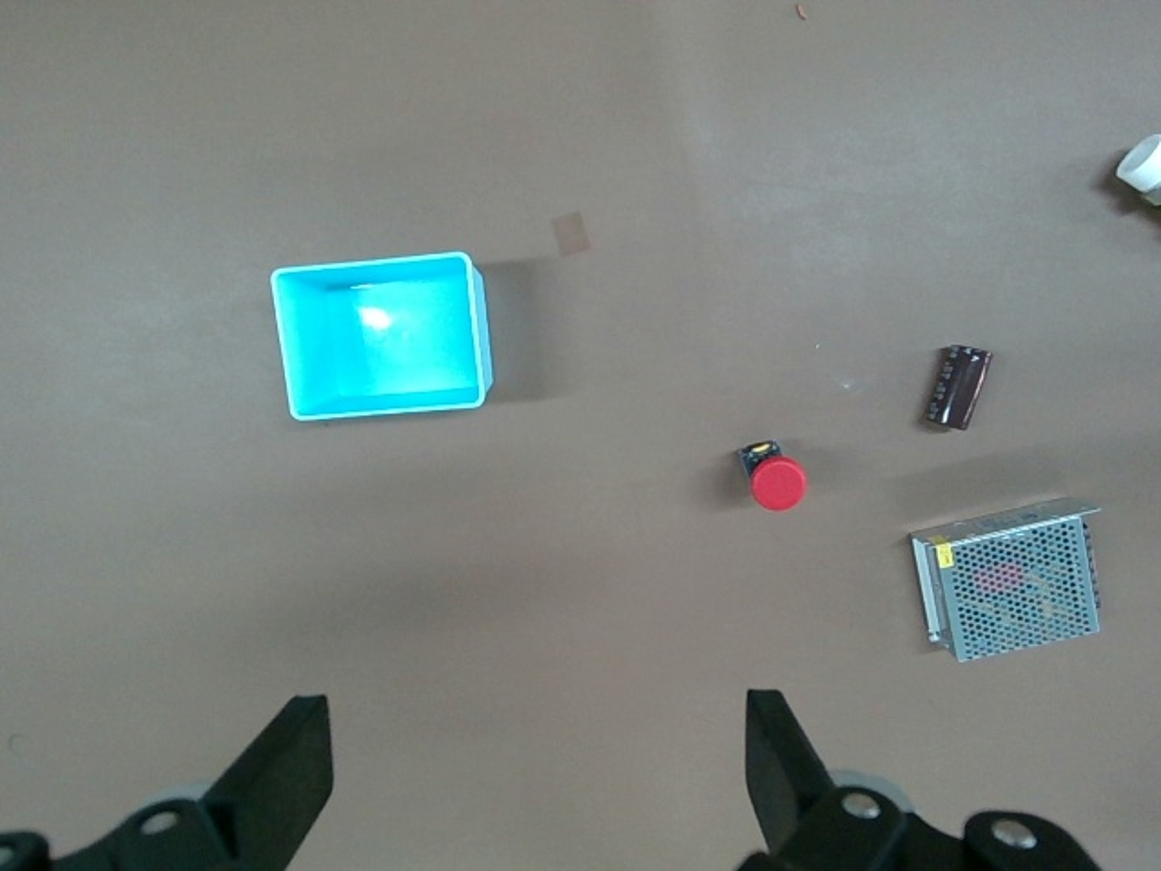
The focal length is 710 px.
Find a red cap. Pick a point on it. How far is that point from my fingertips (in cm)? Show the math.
Where the fingertips would meet: at (542, 709), depth ≈ 16.4 cm
Red cap: at (780, 479), depth ≈ 49.2 cm
Ahead = object depth - fingertip depth = 49.2 - 16.4 = 32.8 cm
Right of the fingertips ≈ 14.7 cm
Down from the fingertips ≈ -3.7 cm
Straight-line distance = √(ahead² + right² + down²) = √(32.8² + 14.7² + (-3.7)²) = 36.1 cm
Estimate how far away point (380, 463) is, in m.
0.584
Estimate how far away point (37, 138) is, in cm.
55.6
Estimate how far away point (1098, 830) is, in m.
0.600
